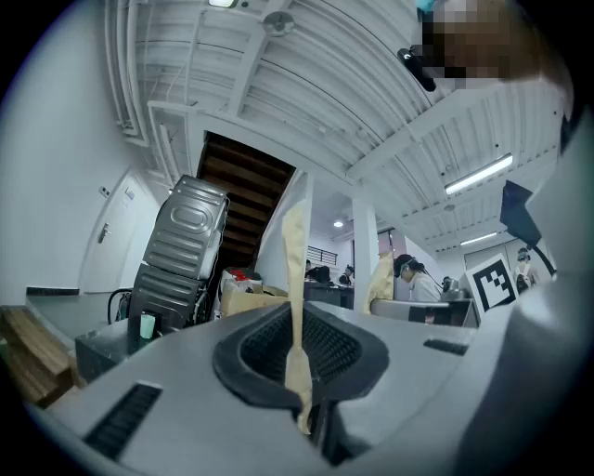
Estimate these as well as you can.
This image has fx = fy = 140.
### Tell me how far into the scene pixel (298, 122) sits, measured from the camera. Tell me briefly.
Pixel (298, 122) is at a depth of 1.36 meters.

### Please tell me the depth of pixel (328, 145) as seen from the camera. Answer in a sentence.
As far as I can tell, pixel (328, 145) is 1.61 meters from the camera.

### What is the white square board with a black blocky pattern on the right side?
A printed fiducial marker

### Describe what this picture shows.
A fisheye view from a gripper shows a tan strip in front of a white-walled workspace with a staircase, dark ridged cases, a ribbed metal ceiling and people in the background.

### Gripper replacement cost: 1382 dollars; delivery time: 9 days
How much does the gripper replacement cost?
1382 dollars

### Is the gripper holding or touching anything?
It appears to be holding a long, thin, tan strip that stands upright in front of the camera.

